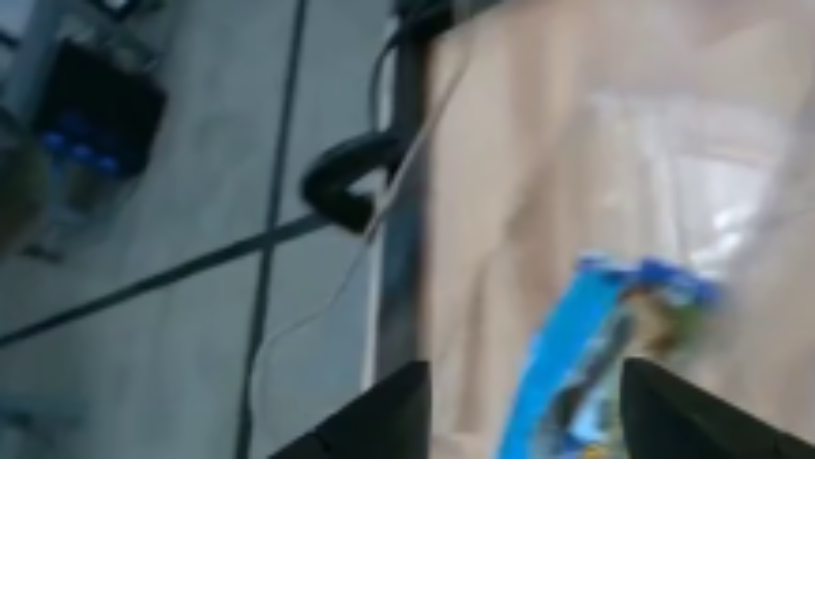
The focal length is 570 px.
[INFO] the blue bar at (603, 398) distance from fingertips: 14.4 cm.
